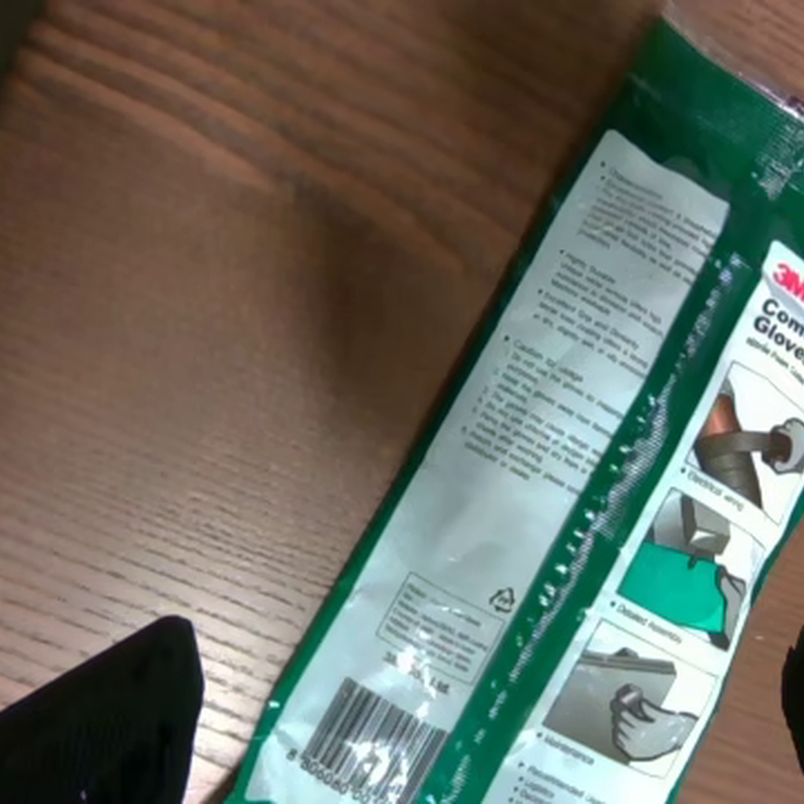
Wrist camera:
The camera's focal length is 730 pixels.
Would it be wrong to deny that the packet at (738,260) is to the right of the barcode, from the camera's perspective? Yes.
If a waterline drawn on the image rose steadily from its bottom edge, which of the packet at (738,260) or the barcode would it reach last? The packet.
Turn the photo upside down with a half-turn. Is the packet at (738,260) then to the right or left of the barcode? Left.
